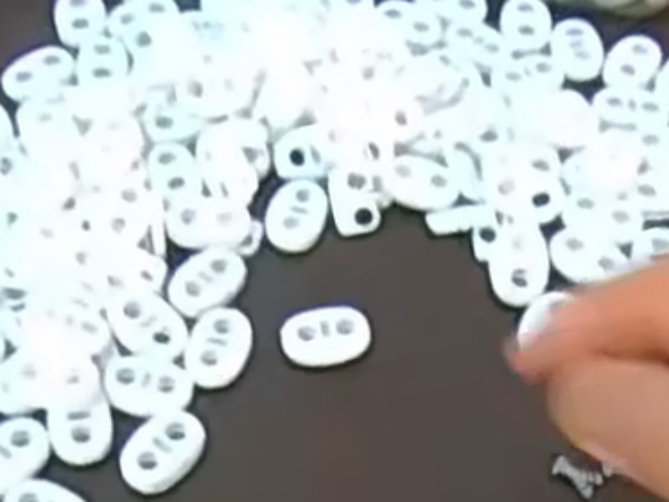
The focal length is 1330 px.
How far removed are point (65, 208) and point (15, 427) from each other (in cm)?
6.6

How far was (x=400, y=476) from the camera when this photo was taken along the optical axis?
33.5 centimetres

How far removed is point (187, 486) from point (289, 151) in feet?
0.34

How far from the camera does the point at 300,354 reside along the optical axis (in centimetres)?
33.7

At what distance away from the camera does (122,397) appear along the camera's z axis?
324 millimetres

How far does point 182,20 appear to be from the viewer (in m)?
0.41

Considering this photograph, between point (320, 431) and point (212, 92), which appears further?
point (212, 92)

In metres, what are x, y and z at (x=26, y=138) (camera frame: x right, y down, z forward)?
(-0.086, -0.031, 0.373)

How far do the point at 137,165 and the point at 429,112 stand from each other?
83 millimetres

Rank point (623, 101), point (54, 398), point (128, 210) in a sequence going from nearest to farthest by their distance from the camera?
point (54, 398), point (128, 210), point (623, 101)

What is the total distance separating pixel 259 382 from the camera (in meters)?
0.34

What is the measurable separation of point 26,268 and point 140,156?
0.05 metres

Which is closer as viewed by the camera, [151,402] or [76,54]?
[151,402]

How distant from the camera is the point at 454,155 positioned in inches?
14.80

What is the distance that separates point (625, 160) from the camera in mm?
376

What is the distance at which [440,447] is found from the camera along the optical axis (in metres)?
0.34

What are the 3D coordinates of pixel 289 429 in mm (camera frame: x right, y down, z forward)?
(-11, 45, 332)

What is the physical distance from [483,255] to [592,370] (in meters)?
0.11

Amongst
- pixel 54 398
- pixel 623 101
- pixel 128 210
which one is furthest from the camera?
pixel 623 101

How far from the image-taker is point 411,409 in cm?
34.0

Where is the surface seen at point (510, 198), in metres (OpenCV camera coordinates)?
(0.048, -0.014, 0.368)

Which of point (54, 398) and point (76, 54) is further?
point (76, 54)

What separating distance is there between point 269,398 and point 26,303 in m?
0.07
